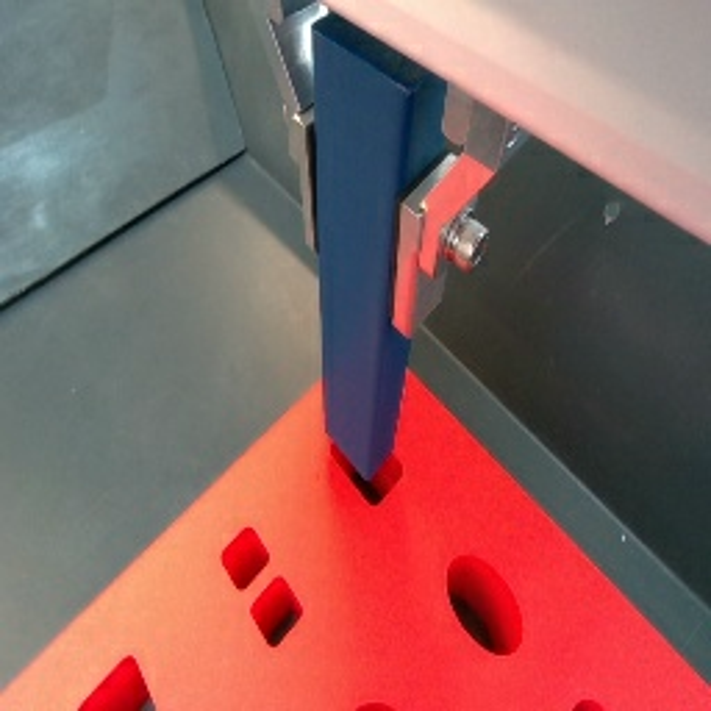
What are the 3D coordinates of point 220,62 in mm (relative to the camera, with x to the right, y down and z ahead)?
(-125, -216, 423)

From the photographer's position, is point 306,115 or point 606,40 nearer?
point 606,40

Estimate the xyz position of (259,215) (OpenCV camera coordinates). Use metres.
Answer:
(-0.080, -0.096, 0.394)

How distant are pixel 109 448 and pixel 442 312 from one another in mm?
239

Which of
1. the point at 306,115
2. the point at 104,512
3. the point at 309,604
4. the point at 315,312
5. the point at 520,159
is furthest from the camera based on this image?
the point at 315,312

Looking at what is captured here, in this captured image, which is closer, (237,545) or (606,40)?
(606,40)

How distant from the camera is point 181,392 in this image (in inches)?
12.04

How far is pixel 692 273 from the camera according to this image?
0.664 ft

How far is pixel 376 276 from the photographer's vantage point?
134mm

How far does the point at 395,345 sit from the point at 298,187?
0.266 meters

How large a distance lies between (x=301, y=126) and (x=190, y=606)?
162 mm

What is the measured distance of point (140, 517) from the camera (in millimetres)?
264

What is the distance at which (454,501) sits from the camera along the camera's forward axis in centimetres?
21.5

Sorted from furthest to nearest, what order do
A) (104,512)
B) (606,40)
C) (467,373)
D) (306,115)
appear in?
(467,373) → (104,512) → (306,115) → (606,40)

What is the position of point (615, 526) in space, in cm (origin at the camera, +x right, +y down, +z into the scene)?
(16.1, 7.7, 25.8)

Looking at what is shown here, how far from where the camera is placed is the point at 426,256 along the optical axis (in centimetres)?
11.9

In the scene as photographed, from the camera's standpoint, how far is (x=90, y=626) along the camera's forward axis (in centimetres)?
19.1

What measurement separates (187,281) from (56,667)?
0.743 ft

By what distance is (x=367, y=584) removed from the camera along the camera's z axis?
197mm

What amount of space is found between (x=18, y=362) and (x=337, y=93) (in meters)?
0.326

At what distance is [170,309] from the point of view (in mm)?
342

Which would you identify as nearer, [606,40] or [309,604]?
[606,40]

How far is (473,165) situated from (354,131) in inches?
1.28
